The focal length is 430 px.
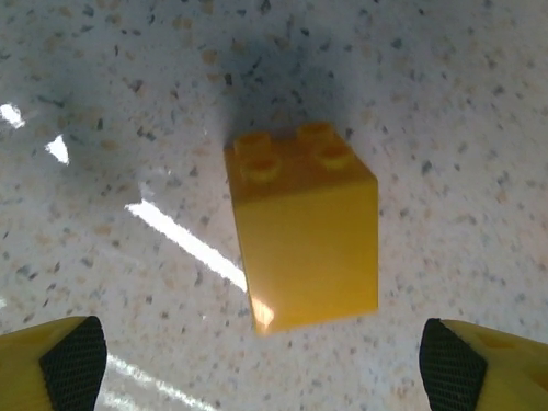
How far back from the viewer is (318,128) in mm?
111

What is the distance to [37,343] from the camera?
0.075 m

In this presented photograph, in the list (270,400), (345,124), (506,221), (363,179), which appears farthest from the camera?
(270,400)

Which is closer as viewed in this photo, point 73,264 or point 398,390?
point 73,264

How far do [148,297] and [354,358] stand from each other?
0.081 m

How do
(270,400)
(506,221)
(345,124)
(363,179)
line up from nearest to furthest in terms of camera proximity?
(363,179) < (345,124) < (506,221) < (270,400)

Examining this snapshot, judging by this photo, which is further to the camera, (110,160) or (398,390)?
(398,390)

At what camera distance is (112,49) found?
9.8cm

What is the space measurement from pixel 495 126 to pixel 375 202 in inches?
2.29

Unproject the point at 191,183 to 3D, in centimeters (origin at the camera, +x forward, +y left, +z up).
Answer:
(11.8, 2.3, 0.6)

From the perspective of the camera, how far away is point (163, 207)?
0.396 ft

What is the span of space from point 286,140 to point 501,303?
0.110 meters

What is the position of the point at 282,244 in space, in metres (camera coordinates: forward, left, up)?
(0.095, -0.002, -0.009)

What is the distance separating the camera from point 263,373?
0.159m

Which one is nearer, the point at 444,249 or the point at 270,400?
the point at 444,249

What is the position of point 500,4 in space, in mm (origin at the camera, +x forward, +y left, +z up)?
(109, -58, 52)

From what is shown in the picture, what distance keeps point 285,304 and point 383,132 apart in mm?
55

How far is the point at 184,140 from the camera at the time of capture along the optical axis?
11.2 centimetres

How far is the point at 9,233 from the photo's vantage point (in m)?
0.117

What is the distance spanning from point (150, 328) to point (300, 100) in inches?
3.47

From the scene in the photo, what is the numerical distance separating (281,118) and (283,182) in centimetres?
2.8

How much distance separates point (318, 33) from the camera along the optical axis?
4.12 inches

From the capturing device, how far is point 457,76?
11.6 cm
